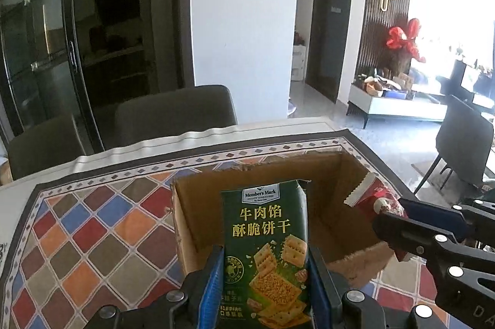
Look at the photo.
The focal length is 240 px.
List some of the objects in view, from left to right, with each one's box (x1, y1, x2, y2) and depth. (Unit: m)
- dark gray chair: [115, 85, 237, 146]; 0.643 m
- cardboard box: [172, 151, 394, 287]; 0.350 m

